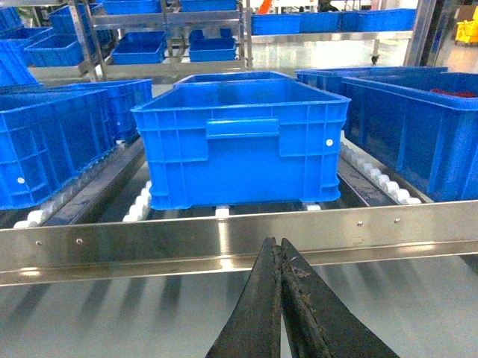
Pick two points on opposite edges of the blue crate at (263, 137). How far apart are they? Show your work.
Physical size ~ 29.1 cm
Edges: (144, 144), (340, 134)
Size in pixels = sqrt((340 - 144)**2 + (144 - 134)**2) = 196 px
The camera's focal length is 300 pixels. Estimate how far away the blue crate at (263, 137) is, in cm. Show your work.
Depth = focal length * physical size / size in pixels = 300 * 29.1 / 196 = 44.5 cm
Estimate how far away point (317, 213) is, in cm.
42.8
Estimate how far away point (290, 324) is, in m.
0.083
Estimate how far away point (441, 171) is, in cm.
46.8
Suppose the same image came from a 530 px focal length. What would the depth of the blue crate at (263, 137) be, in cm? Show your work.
Depth = focal length * physical size / size in pixels = 530 * 29.1 / 196 = 78.7 cm
